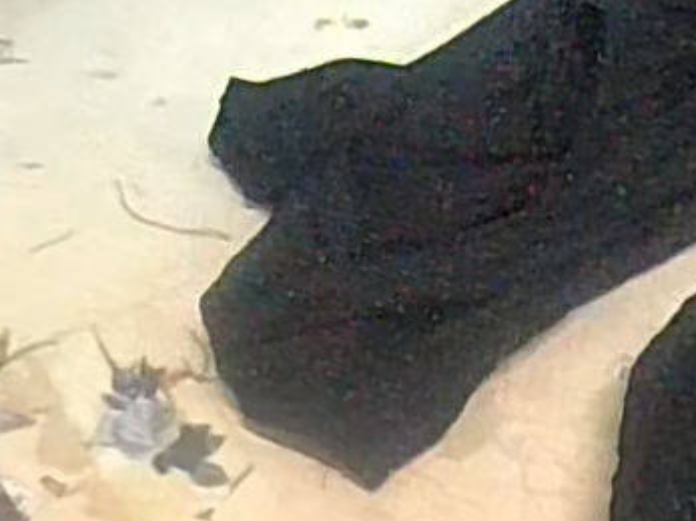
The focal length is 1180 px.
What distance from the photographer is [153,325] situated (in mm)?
451

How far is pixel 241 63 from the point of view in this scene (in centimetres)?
56.1

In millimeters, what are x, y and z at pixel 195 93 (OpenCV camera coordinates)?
(-71, -78, 546)

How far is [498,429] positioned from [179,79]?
246mm

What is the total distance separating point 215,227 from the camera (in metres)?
0.49

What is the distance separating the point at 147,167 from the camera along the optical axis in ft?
1.68

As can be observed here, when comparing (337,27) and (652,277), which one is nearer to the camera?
(652,277)

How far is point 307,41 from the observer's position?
1.882ft

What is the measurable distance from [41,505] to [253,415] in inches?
2.97

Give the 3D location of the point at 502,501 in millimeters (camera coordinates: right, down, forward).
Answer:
(50, 77, 384)

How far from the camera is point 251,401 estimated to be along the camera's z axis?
41.2 cm

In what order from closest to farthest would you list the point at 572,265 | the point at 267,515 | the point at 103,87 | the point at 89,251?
the point at 267,515 → the point at 572,265 → the point at 89,251 → the point at 103,87

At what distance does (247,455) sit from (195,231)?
4.60 inches

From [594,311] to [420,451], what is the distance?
88 millimetres

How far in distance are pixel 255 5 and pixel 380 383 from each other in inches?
10.23

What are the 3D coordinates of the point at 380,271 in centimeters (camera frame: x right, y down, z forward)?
(1.1, 0.4, 41.7)

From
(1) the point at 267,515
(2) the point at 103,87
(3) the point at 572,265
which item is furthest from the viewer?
(2) the point at 103,87

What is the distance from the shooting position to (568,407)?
0.41 metres

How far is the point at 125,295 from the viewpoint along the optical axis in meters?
0.46

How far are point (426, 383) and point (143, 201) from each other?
0.16 m

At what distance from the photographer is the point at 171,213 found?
0.49m

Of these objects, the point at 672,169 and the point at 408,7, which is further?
the point at 408,7

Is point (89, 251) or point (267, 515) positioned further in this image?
point (89, 251)
